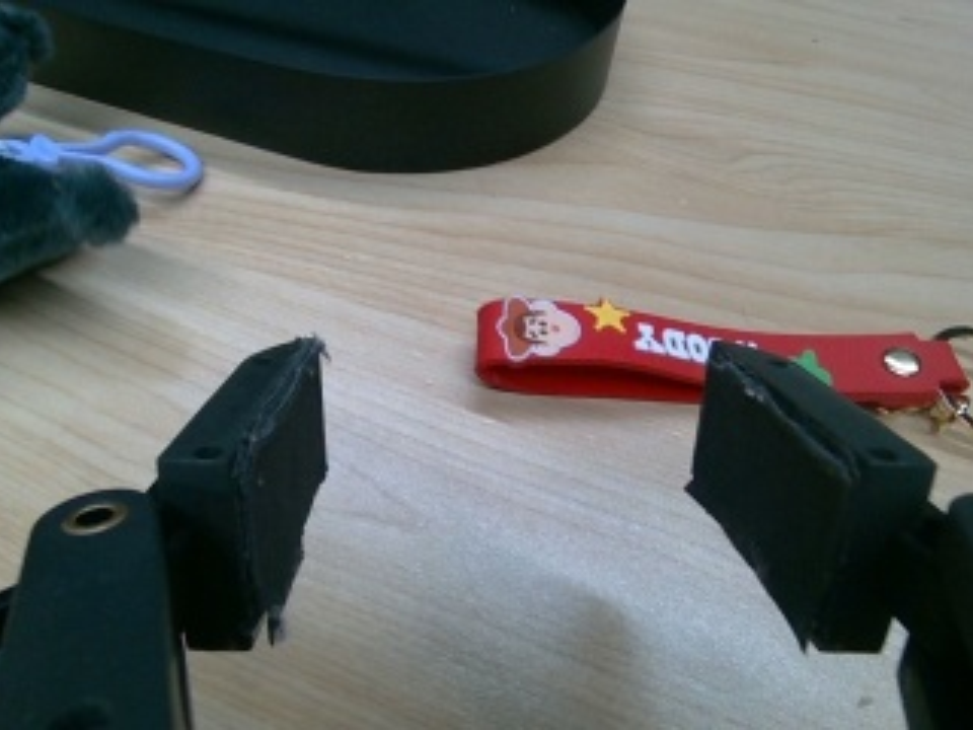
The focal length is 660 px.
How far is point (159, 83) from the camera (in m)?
0.199
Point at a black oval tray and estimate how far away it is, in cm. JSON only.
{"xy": [363, 83], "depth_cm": 17.7}
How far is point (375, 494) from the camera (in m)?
0.133
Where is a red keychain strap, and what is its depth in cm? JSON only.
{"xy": [560, 348], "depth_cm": 14.1}
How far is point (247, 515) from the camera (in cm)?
6.9
